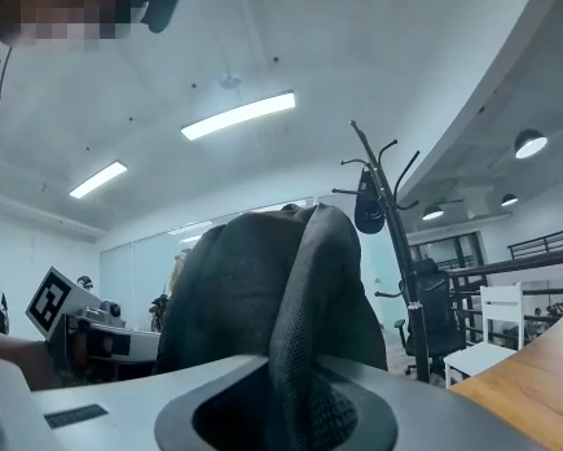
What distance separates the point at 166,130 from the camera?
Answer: 2.39 m.
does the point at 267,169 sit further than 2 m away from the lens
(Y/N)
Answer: Y.
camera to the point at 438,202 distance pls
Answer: 3.75 m.
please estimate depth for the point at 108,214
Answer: 3.17 m.
